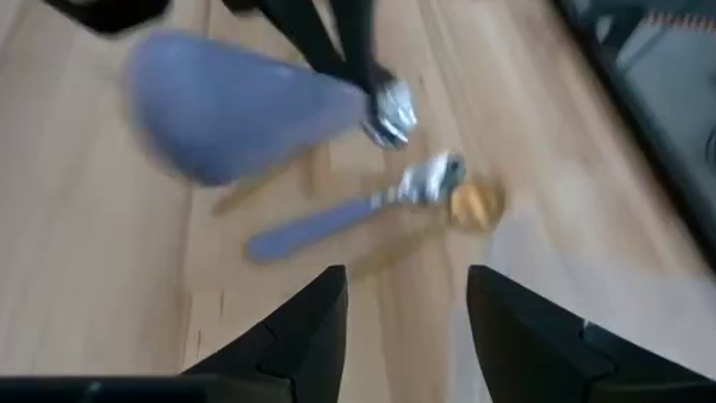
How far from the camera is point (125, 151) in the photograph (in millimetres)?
298

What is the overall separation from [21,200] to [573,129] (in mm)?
425

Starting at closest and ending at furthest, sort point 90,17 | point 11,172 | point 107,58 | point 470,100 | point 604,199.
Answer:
point 90,17, point 11,172, point 107,58, point 604,199, point 470,100

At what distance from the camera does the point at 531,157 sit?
0.378 metres

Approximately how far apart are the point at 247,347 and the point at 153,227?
0.761 ft

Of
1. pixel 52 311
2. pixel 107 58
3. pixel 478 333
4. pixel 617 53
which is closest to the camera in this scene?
pixel 478 333

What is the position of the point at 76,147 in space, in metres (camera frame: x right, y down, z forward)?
(-0.179, -0.034, 0.292)

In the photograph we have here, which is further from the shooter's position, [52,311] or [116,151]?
[116,151]

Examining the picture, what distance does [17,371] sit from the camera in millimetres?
216

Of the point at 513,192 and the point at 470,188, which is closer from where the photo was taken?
the point at 470,188

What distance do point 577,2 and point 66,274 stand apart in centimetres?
55.6

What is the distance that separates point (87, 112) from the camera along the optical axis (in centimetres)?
30.9

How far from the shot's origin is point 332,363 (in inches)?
3.18

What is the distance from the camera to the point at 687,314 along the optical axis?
31.8 centimetres

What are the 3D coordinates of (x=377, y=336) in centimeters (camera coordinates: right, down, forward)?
(1.2, 7.8, 26.1)

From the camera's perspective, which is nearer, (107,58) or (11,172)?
(11,172)

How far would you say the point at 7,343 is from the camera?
221mm

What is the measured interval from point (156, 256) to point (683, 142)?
6.913ft

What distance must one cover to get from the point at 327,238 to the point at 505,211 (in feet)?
0.455

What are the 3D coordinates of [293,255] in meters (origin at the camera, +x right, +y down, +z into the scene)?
(-0.039, 0.033, 0.280)

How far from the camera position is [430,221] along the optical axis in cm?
31.7

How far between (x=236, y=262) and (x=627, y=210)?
311 millimetres

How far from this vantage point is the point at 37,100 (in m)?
0.307
